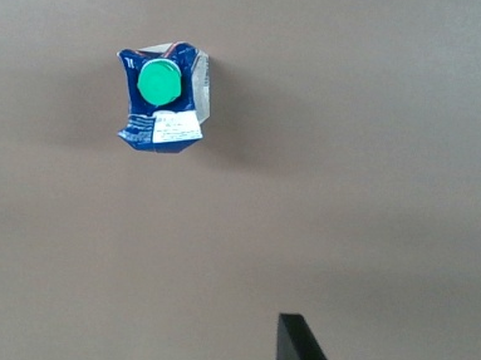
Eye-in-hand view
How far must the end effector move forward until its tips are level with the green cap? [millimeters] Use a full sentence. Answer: Counting only the direction the gripper points, the green cap is ahead of the jaw tips by 199 millimeters.
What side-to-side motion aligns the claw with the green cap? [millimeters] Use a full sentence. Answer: Centering the tool tip on the green cap calls for a sideways translation of 5 millimeters to the right.
